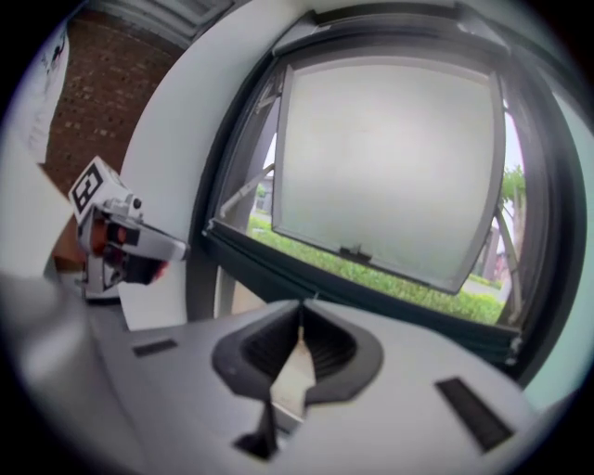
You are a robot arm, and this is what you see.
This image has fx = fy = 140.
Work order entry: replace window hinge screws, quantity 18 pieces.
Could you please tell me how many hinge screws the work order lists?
18 pieces.
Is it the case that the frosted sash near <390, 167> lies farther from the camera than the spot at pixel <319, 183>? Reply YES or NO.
NO
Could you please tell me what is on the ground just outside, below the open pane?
Green plants are growing outside, below the open pane.
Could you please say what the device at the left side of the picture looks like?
It is a grey and white mechanical device with a square black-and-white marker on it.
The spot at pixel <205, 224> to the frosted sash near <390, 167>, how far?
24.5 inches
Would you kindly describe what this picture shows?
A fisheye view from a gripper shows its dark jaws in front of an open, dark-framed window with a frosted pane and greenery outside, while another device with a black-and-white marker is at the left.
